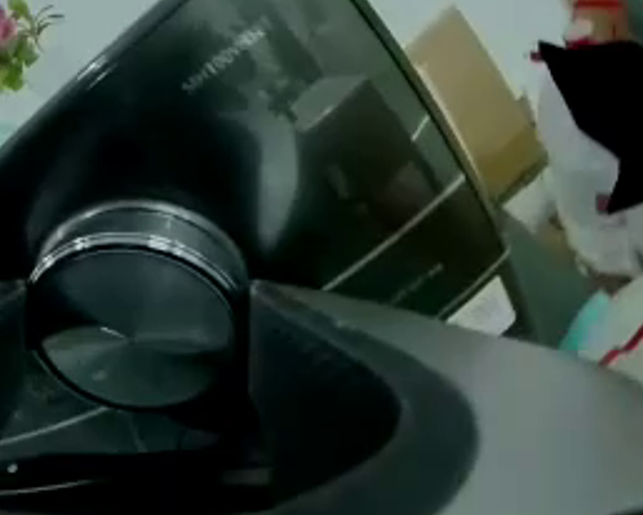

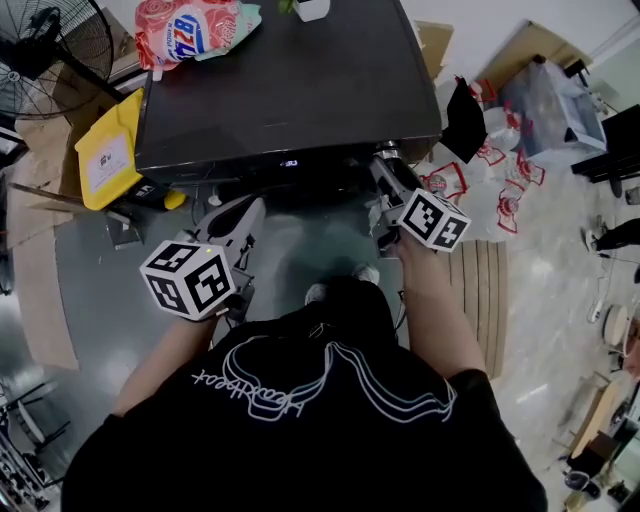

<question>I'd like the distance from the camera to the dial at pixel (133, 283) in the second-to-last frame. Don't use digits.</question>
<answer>Eighty-eight millimetres.</answer>
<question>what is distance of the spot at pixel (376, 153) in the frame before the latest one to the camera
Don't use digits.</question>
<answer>One hundred fourteen millimetres.</answer>
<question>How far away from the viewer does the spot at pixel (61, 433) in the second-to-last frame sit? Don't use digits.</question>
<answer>One hundred forty-three millimetres.</answer>
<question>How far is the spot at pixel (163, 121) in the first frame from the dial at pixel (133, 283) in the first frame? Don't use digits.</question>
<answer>Forty-three millimetres.</answer>
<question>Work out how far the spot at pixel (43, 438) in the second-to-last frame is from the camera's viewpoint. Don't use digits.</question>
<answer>One hundred forty-two millimetres.</answer>
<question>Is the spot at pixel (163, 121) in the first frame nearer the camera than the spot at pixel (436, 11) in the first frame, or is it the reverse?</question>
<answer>The spot at pixel (163, 121) in the first frame.</answer>
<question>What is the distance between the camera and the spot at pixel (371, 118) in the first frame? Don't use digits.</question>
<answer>One hundred eight millimetres.</answer>
